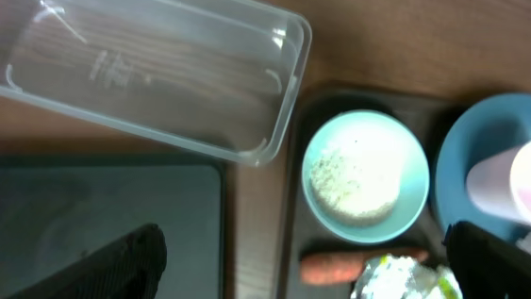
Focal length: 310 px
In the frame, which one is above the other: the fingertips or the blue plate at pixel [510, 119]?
The blue plate at pixel [510, 119]
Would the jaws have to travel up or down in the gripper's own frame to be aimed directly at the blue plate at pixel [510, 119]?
Down
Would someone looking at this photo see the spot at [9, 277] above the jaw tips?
No
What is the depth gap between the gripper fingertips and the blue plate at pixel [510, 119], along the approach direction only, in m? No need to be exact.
About 0.25 m
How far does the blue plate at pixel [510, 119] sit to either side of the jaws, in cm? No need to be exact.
Right 24 cm
